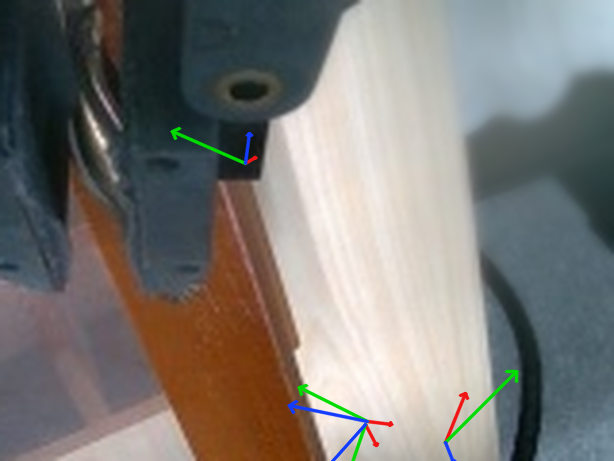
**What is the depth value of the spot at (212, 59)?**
2.6 inches.

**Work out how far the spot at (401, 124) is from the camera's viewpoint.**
11.5 inches.

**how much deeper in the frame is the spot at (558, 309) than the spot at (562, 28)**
39.7 inches.

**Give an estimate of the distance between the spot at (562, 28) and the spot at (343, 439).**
8.0 inches.

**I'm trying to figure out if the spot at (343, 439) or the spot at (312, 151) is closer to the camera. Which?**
The spot at (312, 151).

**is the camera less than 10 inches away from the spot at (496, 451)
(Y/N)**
N.

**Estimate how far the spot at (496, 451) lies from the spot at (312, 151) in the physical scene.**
7.8 inches.

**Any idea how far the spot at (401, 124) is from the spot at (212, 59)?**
9.1 inches.

